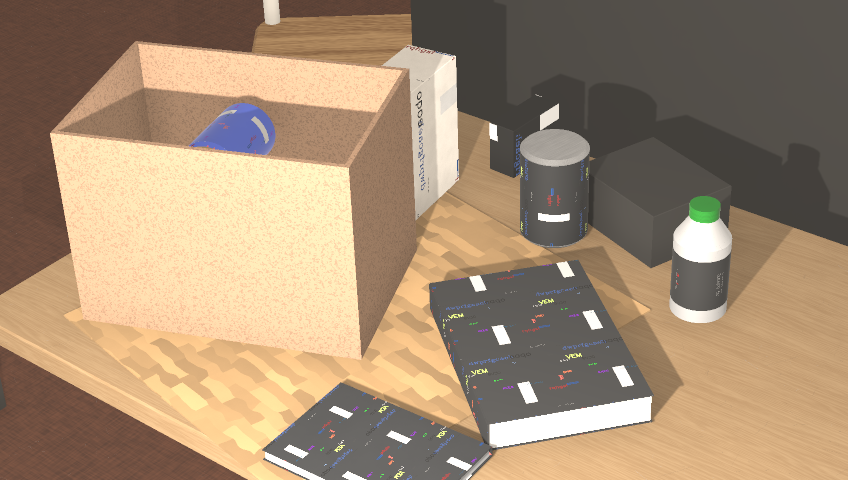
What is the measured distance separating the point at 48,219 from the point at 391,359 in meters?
1.886

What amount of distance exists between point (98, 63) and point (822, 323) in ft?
8.565

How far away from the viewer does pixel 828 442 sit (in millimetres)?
1511

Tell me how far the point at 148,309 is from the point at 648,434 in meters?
0.518

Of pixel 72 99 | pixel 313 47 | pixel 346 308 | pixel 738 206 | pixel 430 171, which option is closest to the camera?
pixel 346 308

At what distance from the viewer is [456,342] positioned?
1599 millimetres

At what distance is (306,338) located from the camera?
1638 millimetres

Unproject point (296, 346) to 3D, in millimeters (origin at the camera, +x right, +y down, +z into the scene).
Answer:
(-127, 106, 1647)

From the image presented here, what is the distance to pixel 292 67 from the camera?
67.07 inches

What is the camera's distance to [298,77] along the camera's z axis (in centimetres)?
170.8

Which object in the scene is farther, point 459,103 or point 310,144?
point 459,103

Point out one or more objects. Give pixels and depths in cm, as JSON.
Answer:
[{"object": "book", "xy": [538, 355], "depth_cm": 157.8}, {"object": "can", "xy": [554, 188], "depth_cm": 174.2}]

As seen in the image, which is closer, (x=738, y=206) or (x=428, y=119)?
(x=428, y=119)

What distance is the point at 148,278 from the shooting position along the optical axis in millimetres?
1652

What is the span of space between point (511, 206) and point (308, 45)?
117.5 centimetres

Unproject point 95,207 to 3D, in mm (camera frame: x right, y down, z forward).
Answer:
(-321, -32, 1620)

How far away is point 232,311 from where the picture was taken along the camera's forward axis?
1.645 m

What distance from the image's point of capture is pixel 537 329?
161.3 cm
